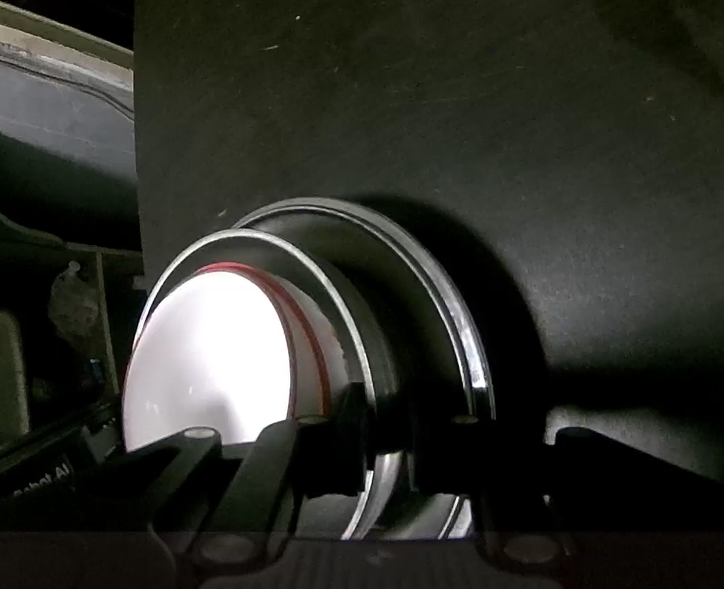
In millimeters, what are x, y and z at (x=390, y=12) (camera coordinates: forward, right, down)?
(217, 12, -133)

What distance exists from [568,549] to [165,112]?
350 millimetres

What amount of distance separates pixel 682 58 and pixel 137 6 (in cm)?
43.5

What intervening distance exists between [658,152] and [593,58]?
0.044 m

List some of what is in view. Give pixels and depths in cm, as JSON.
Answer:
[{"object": "white bowl", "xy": [213, 347], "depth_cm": 14.6}, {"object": "steel plates", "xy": [444, 292], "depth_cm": 14.9}]

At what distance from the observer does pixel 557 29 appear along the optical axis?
0.170m

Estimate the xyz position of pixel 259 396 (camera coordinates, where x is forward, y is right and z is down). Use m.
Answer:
(0.135, -0.028, 0.027)

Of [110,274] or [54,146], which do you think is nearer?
[54,146]

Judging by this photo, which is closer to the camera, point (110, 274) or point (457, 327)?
point (457, 327)

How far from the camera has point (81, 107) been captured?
0.854m

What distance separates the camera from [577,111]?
0.544ft

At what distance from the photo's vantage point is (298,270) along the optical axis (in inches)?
5.87

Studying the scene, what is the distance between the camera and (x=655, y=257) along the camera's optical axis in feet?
0.487

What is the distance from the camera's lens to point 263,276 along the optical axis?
0.147 metres

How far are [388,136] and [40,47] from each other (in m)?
0.828

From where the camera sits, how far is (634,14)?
0.498 feet

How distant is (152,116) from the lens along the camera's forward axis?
333 mm
